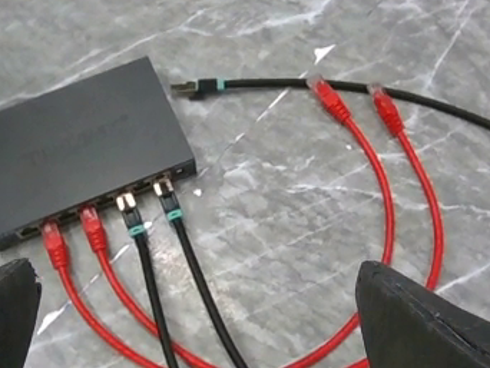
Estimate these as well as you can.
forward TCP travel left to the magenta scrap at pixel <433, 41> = not in this picture
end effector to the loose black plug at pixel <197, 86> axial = 28 centimetres
